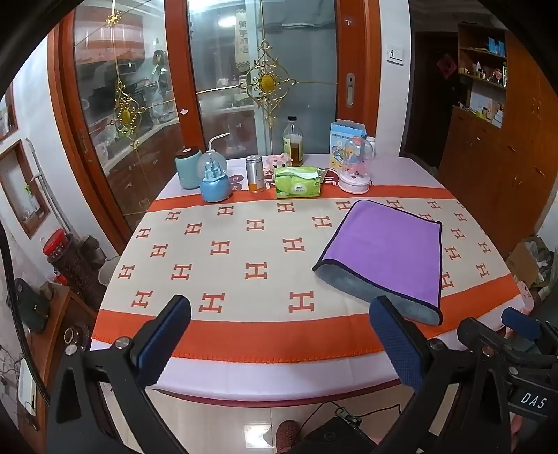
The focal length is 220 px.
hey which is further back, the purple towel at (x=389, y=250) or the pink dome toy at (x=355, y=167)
The pink dome toy.
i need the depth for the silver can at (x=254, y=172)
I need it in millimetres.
643 millimetres.
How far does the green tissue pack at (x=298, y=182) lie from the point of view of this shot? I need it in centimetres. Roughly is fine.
61 centimetres.
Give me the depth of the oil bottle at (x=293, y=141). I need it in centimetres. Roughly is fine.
75 centimetres.
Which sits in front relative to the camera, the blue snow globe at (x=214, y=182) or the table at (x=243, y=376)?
The table.
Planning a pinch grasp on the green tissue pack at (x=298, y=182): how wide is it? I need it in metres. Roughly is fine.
0.14 metres.
